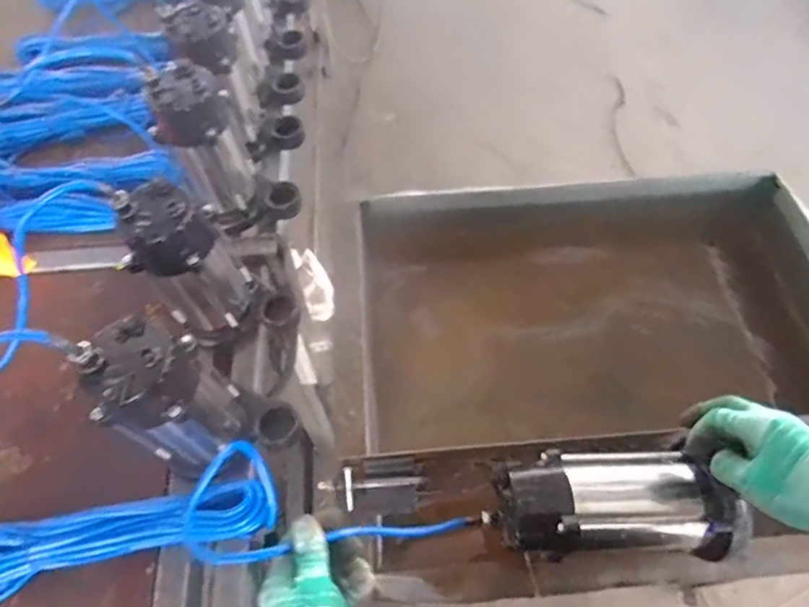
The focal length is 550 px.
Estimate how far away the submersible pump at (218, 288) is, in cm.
70.4
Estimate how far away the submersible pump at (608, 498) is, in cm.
56.9
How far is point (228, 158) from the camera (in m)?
0.736
